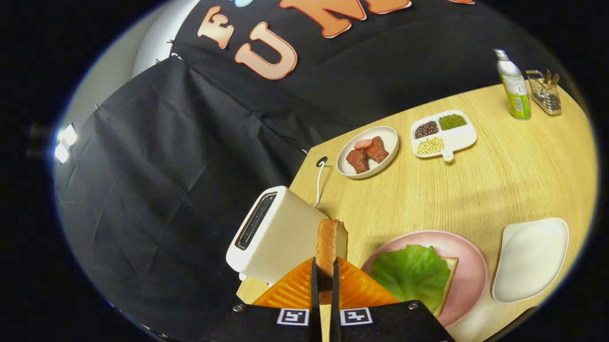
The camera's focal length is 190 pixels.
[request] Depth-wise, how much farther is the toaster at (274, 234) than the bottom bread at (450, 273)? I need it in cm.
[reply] Around 16.7 centimeters, I think.
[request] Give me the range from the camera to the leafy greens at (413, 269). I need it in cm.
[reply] Close to 18.7 centimeters.
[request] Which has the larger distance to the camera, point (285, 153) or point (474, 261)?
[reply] Point (285, 153), it's more distant.
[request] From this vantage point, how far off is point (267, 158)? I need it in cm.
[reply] 106.7 centimeters, roughly.
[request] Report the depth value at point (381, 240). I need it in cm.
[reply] Around 29.6 centimeters.
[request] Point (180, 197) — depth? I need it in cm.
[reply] Around 77.5 centimeters.
